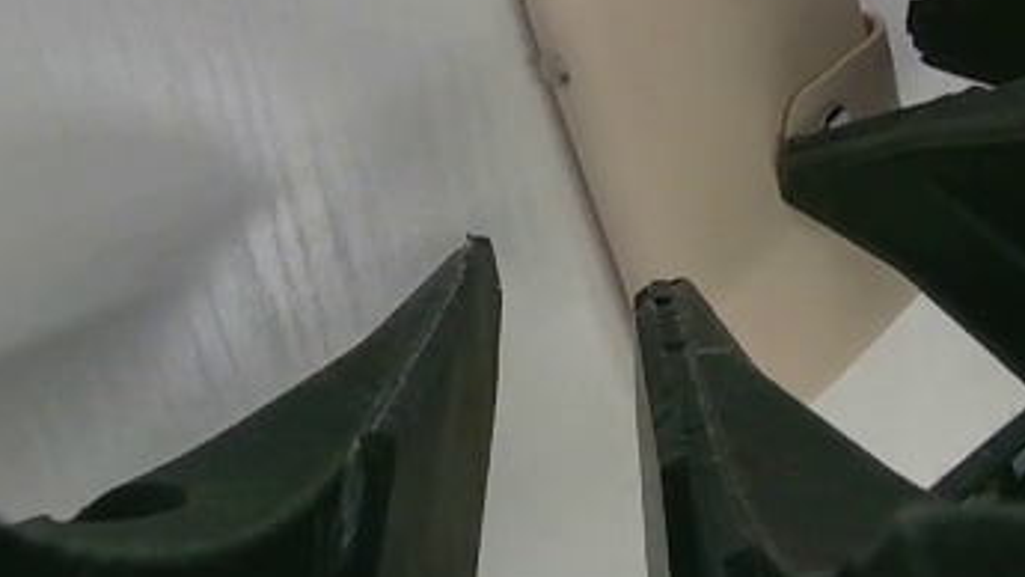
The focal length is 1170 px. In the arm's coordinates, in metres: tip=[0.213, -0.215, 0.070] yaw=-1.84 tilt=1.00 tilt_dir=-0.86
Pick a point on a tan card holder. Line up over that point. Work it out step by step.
Tan card holder: at (705, 31)
Spot straight below the gripper: (356, 246)
Error right in the image ≈ 0.064 m
Error up in the image ≈ 0.035 m
Image right, in the arm's axes = (cos(yaw), sin(yaw)) = (cos(-1.84), sin(-1.84)) = (-0.266, -0.964)
Image up, in the arm's axes = (-sin(yaw), cos(yaw)) = (0.964, -0.266)
Move = error right * image right + error up * image up = 0.064 * (-0.266, -0.964) + 0.035 * (0.964, -0.266) = (0.017, -0.071) m
Goal = tip + move = (0.213, -0.215) + (0.017, -0.071) = (0.230, -0.286) m
Length of the move = sqrt(0.017^2 + (-0.071)^2) = 0.073 m
Already lined up (within 0.02 m)? 0.073 >= 0.02, so no
